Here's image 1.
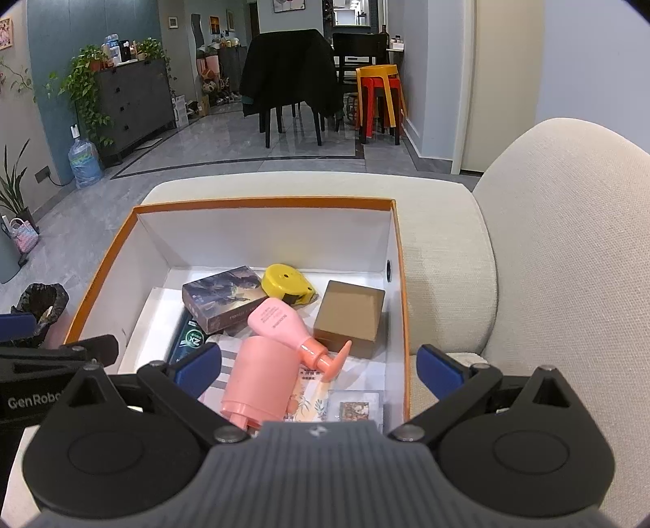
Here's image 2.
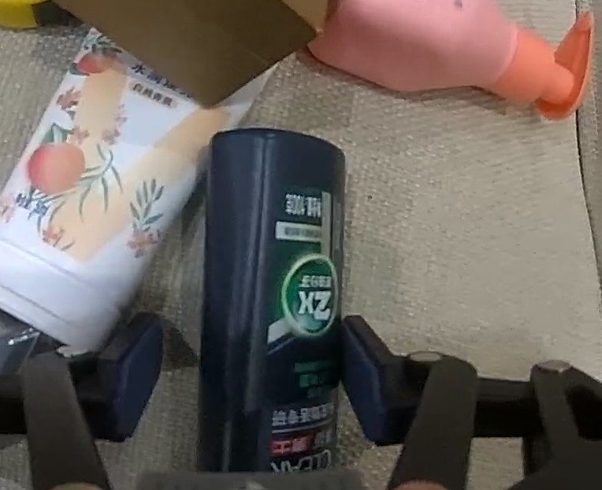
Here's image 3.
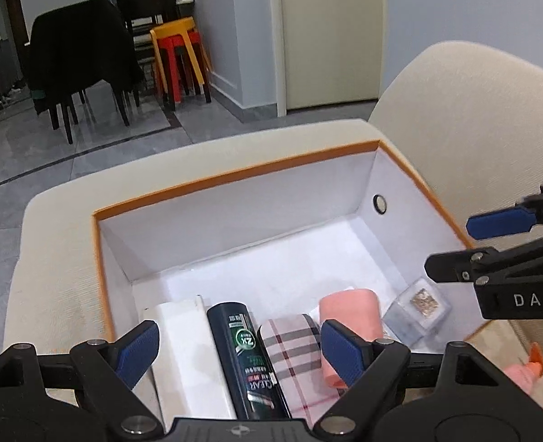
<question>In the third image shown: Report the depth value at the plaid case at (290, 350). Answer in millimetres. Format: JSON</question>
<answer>{"value_mm": 274}</answer>
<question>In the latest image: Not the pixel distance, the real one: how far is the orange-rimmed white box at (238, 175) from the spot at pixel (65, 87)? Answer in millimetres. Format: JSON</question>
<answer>{"value_mm": 1840}</answer>
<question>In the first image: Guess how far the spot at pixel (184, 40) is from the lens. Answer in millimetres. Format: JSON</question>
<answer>{"value_mm": 3046}</answer>
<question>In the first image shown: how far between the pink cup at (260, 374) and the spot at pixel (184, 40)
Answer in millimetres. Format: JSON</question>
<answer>{"value_mm": 4823}</answer>
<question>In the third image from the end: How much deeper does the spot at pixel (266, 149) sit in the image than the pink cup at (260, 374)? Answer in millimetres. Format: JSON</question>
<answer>{"value_mm": 1839}</answer>
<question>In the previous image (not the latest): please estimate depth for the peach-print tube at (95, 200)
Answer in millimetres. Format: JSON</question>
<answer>{"value_mm": 138}</answer>
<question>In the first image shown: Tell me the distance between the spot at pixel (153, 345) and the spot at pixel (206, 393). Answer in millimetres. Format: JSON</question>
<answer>{"value_mm": 90}</answer>
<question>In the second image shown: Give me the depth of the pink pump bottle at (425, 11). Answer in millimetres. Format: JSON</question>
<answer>{"value_mm": 152}</answer>
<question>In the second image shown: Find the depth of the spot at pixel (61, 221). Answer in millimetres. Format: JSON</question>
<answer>{"value_mm": 134}</answer>
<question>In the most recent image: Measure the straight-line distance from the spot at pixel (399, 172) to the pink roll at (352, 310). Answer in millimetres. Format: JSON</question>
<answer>{"value_mm": 149}</answer>
